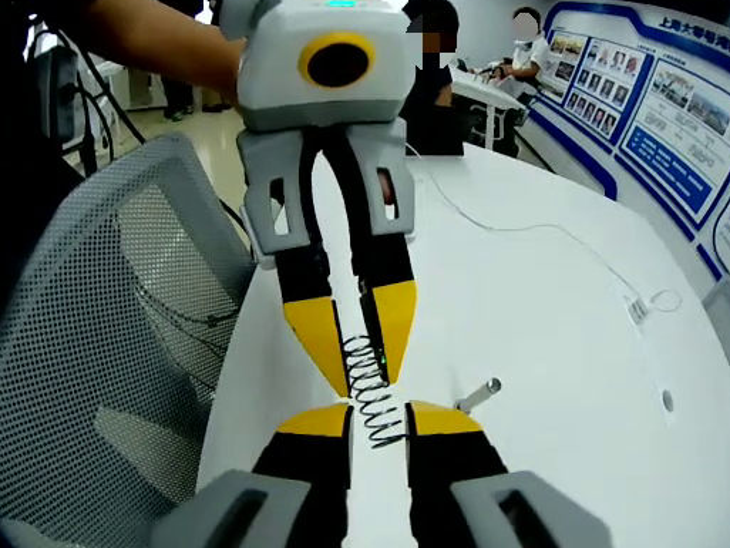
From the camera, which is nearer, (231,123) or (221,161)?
(221,161)

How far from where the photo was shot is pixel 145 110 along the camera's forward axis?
2.686m

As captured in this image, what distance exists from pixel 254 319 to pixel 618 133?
3.188 metres

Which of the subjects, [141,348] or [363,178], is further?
[141,348]

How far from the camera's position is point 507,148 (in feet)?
7.584

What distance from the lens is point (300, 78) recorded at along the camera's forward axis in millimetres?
96

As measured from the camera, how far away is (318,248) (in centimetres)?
13.3

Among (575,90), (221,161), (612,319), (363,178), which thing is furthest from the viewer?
(575,90)

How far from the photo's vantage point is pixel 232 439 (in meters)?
0.190

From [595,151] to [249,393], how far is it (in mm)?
3375

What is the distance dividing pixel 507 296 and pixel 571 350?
112 mm

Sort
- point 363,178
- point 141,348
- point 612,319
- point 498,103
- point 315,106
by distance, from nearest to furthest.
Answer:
point 315,106
point 363,178
point 141,348
point 612,319
point 498,103

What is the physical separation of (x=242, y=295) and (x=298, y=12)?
29.8 cm

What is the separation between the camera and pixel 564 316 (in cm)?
33.8

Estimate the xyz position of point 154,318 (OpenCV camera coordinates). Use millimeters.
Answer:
(-183, 40, 213)

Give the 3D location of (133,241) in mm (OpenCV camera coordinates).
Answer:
(-187, -24, 188)

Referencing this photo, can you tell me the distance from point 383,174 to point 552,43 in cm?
476.0

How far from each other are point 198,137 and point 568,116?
3968 mm

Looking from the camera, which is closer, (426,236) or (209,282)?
(209,282)

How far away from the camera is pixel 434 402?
241 mm

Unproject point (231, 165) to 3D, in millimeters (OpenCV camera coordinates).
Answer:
(-988, -780, 1950)

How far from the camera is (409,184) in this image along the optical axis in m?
0.138

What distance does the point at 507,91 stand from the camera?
2.028 m
